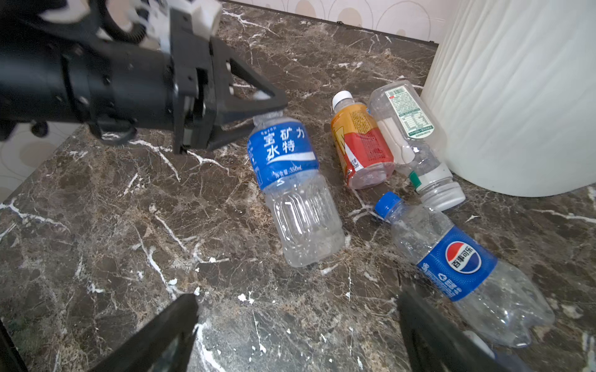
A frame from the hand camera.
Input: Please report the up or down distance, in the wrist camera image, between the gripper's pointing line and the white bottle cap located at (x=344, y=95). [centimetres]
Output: Up by 6.0 centimeters
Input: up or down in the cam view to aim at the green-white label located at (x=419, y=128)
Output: Up
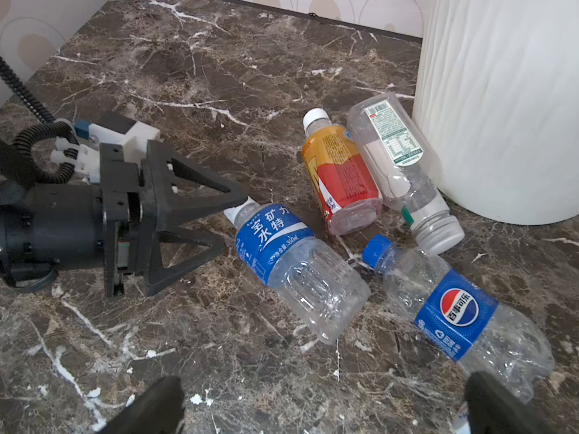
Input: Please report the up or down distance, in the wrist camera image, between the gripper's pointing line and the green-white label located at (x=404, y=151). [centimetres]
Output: Up by 1.8 centimeters
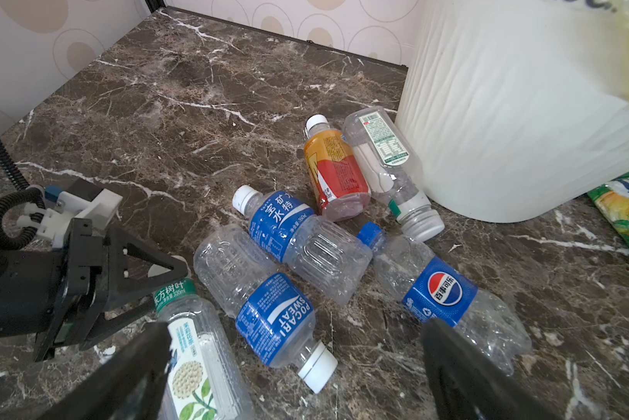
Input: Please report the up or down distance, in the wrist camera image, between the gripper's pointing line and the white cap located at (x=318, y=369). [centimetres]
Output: Down by 13.4 centimeters
